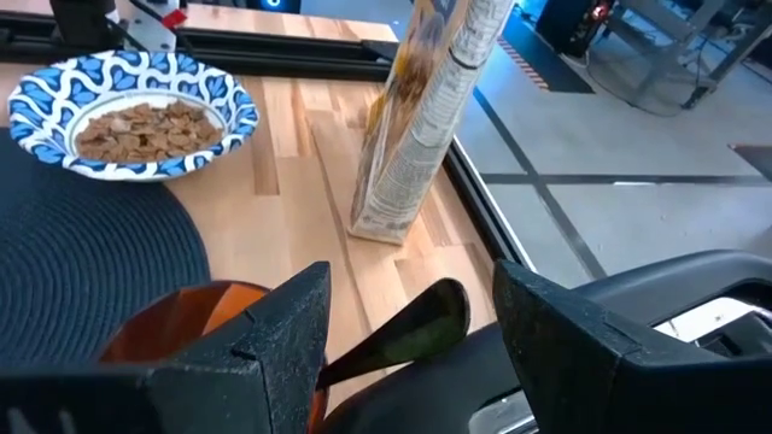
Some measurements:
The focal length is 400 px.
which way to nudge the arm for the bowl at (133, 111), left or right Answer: left
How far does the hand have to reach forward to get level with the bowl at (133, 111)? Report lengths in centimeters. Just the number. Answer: 29.4
